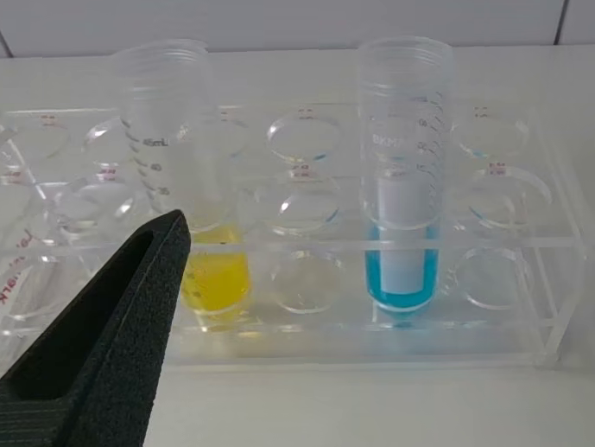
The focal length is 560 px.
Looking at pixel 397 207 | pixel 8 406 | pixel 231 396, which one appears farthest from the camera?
pixel 231 396

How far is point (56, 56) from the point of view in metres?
0.44

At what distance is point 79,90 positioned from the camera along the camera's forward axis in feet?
1.33

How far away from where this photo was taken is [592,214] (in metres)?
0.28

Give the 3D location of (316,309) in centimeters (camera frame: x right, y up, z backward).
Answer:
(0.9, -4.0, -25.7)

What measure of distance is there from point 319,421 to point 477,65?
274mm

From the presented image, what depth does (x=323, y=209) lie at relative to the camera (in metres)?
0.30

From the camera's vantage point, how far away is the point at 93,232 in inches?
12.14

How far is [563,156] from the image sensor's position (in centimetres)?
30.8

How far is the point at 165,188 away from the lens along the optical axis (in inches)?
7.66

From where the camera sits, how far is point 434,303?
0.837ft

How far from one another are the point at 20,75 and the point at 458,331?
1.166ft

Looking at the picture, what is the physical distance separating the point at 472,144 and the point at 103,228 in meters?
0.21

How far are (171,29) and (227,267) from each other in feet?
0.84

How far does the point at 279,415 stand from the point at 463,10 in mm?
297

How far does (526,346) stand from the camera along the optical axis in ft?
0.78

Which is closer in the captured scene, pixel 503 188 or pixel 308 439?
pixel 308 439

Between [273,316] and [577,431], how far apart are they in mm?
137

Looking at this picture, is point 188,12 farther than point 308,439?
Yes

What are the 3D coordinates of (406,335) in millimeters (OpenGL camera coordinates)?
(50, -51, -247)

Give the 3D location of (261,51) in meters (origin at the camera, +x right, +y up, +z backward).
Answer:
(-0.025, 0.125, -0.418)

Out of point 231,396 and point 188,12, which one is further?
point 188,12

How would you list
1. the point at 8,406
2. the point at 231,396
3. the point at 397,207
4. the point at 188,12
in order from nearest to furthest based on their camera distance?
the point at 8,406 → the point at 397,207 → the point at 231,396 → the point at 188,12
